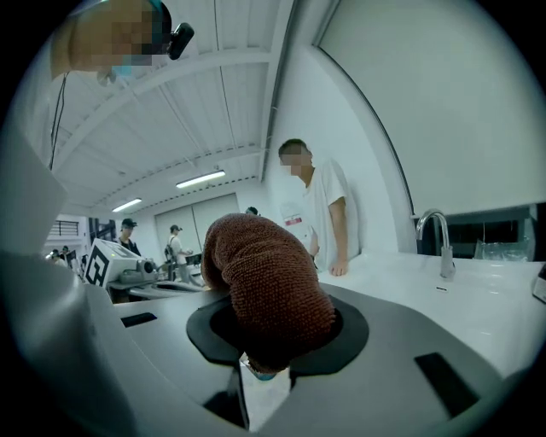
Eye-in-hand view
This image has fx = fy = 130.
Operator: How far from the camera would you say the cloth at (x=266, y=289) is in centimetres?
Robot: 6.0 cm.
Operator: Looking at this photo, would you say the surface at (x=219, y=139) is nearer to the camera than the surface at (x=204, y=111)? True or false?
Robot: False.
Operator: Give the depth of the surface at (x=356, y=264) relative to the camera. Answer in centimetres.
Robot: 64.0 cm.
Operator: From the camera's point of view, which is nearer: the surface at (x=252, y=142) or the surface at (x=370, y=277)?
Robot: The surface at (x=370, y=277).
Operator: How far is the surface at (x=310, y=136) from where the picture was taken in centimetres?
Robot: 101.1 cm.
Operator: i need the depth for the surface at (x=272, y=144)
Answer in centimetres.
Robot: 218.8 cm.
